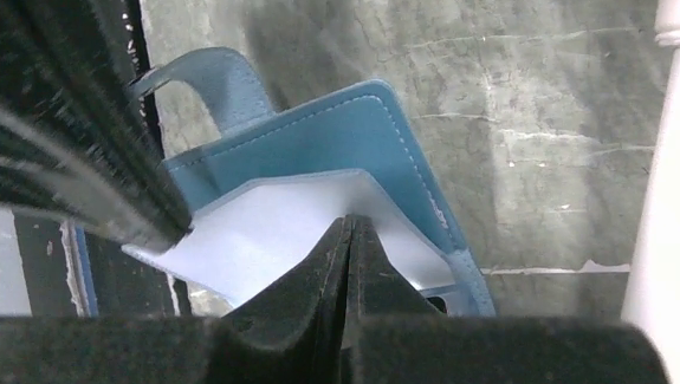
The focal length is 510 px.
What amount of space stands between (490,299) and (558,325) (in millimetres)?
135

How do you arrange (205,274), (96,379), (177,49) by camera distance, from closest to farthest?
(96,379) < (205,274) < (177,49)

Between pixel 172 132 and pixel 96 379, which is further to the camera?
pixel 172 132

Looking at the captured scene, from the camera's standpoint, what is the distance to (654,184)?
0.300 feet

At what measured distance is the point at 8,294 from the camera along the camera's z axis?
315mm

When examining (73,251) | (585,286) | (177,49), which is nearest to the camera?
(585,286)

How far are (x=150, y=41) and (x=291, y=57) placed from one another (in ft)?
0.253

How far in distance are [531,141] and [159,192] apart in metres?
0.105

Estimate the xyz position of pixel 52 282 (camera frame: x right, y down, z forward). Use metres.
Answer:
(-0.154, 0.048, 0.287)

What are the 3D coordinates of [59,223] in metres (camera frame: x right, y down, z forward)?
(-0.144, 0.016, 0.274)

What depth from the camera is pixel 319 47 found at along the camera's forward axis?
0.182 meters

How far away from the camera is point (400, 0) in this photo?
16.3 cm

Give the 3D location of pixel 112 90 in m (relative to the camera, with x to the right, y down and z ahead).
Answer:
(-0.050, -0.023, 0.115)

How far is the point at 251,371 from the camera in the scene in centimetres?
4.4

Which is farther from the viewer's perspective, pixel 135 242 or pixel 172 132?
pixel 172 132

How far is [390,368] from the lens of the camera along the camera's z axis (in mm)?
32

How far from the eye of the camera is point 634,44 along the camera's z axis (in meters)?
0.130

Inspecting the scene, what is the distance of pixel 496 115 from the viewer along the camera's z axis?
15.3 cm

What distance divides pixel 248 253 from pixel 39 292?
19.1 cm

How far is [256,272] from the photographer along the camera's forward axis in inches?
6.83

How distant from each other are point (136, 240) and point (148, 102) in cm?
11.2

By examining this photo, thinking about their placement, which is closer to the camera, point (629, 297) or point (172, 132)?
point (629, 297)

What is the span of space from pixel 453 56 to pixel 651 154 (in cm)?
6.3
